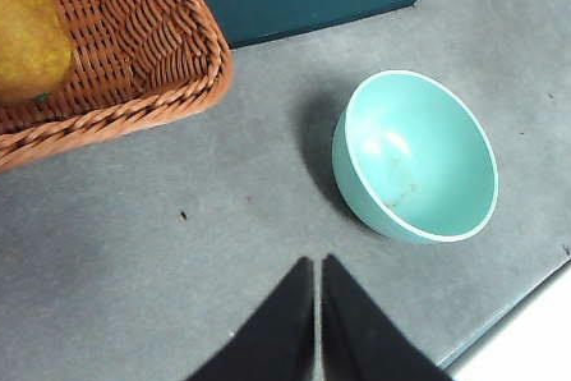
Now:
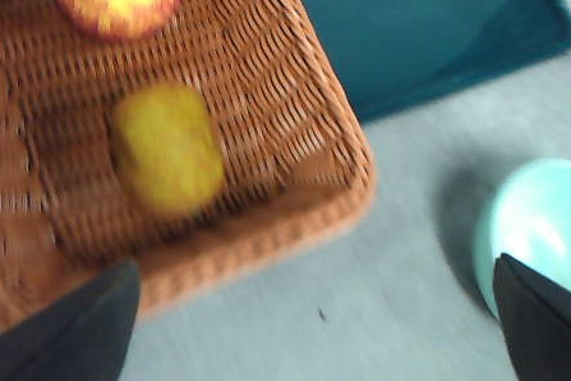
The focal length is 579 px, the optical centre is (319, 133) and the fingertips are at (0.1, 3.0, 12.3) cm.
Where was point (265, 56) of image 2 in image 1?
out of view
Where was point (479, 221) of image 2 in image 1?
[336, 131]
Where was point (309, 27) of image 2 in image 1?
out of view
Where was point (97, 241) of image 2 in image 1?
out of view
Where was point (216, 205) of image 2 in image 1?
[67, 104]
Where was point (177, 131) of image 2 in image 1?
[21, 8]
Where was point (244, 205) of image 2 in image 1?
[98, 107]
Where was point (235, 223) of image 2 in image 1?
[86, 112]
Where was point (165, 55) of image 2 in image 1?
out of view
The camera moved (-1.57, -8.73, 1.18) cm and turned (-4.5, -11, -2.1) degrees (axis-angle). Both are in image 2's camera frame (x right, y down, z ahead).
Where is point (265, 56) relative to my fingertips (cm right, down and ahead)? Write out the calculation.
Match in image 1: out of view, so can't triangulate
Depth ≈ 35.0 cm
Right of the camera = (x − centre x) × depth / focal length = (265 − 319) × 35.0 / 579 = -3.3 cm
Down from the camera = (y − centre y) × depth / focal length = (56 − 133) × 35.0 / 579 = -4.7 cm
Offset = (right, down, depth) − fingertips = (-3.3, -4.7, 35.0) − (0.1, 3.0, 12.3) = (-3.4, -7.7, 22.7) cm
If I closed now, would that point be between the fingertips? no
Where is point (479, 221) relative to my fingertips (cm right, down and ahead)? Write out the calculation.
Match in image 1: (336, 131)
Lens distortion: small
Corrected for the turn = (336, 131) rotated by (4.5, 11, 2.1) degrees = (450, 87)
Parallax in y = 87 − 221 = -134 px
Pixels from centre = 87 − 133 = -46 px
Depth = (focal length × move down − pixels from centre × move ahead) / parallax = (579 × (-8.73) − (-46) × 1.18) / (-134) = (-5054.67 − (-54.28)) / (-134) = -5000.39 / (-134) = 37.3 cm
Right of the camera = (x − centre x) × depth / focal length = (479 − 319) × 37.3 / 579 = 10.3 cm
Down from the camera = (y − centre y) × depth / focal length = (221 − 133) × 37.3 / 579 = 5.7 cm
Offset = (right, down, depth) − fingertips = (10.3, 5.7, 37.3) − (0.1, 3.0, 12.3) = (10.2, 2.7, 25.0) cm
If I closed now, would that point be between the fingertips? no
